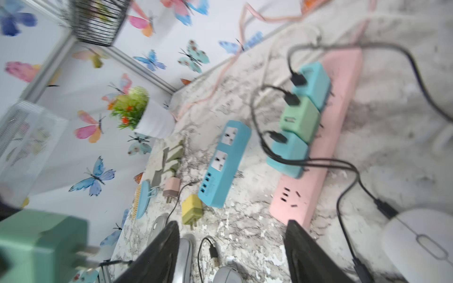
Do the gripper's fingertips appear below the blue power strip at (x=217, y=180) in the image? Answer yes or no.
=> Yes.
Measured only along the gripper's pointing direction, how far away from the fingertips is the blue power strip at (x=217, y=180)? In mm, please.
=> About 165 mm.
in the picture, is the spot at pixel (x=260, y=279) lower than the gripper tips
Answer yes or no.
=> Yes.
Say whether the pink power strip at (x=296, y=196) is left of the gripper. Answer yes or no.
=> No
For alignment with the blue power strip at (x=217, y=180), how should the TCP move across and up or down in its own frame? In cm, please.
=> Go 1.9 cm left and 10.1 cm down.
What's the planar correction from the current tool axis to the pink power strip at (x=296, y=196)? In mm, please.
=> It's 80 mm right and 50 mm down.
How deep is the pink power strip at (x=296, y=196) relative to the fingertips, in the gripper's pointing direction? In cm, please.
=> 7.8 cm from the fingertips.
